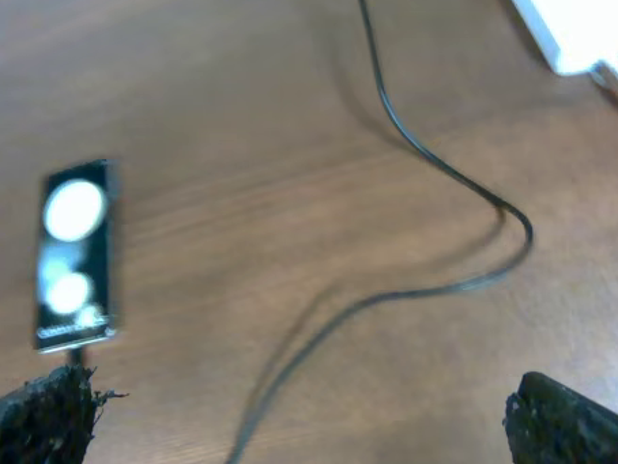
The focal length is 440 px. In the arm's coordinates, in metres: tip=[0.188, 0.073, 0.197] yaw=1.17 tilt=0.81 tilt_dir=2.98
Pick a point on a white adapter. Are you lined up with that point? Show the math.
White adapter: at (587, 19)
Going straight down, the gripper lands at: (383, 392)
Gap right in the image: about 0.162 m
Gap up in the image: about 0.254 m
Image right, in the arm's axes = (cos(yaw), sin(yaw)) = (cos(1.17), sin(1.17)) = (0.390, 0.921)
Image up, in the arm's axes = (-sin(yaw), cos(yaw)) = (-0.921, 0.390)
Move = gap right * image right + gap up * image up = 0.162 * (0.390, 0.921) + 0.254 * (-0.921, 0.390) = (-0.171, 0.248) m
New position = tip + move = (0.188, 0.073) + (-0.171, 0.248) = (0.017, 0.321) m
Distance to move = sqrt((-0.171)^2 + 0.248^2) = 0.301 m
Lined up (within 0.02 m)? 0.301 >= 0.02, so no
